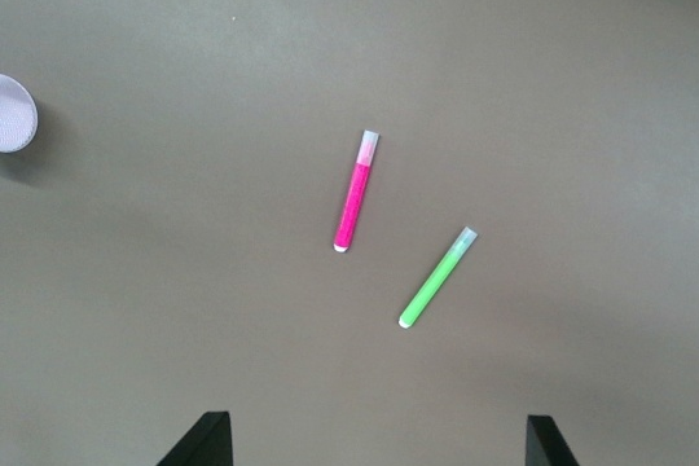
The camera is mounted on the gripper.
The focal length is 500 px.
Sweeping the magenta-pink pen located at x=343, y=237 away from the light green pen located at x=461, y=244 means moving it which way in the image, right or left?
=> left
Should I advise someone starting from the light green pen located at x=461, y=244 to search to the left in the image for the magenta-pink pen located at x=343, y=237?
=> yes
